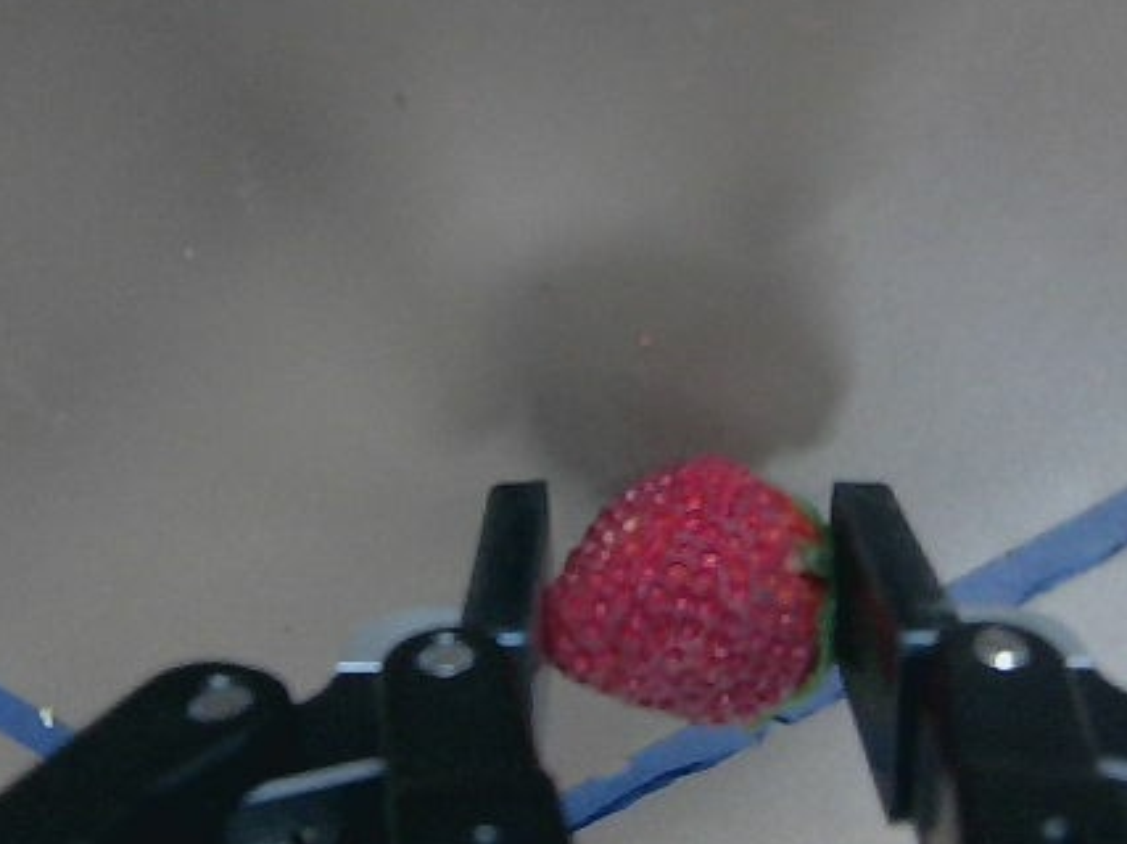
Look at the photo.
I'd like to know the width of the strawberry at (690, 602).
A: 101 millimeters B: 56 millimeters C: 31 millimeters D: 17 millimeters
C: 31 millimeters
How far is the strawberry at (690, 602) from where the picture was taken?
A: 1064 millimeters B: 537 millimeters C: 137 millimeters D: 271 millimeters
C: 137 millimeters
